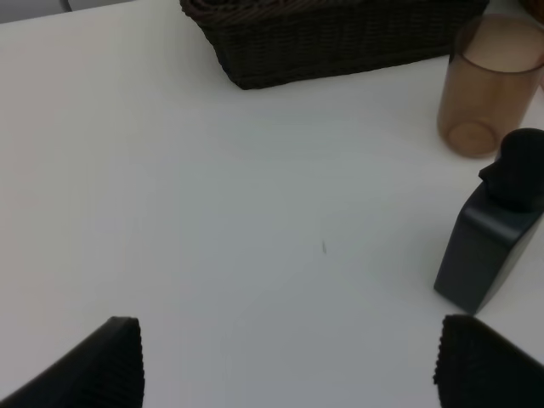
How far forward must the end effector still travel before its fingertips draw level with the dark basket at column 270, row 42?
362 millimeters more.
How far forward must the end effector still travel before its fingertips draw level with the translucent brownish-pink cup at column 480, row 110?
278 millimeters more.
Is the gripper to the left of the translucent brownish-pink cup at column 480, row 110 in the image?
yes
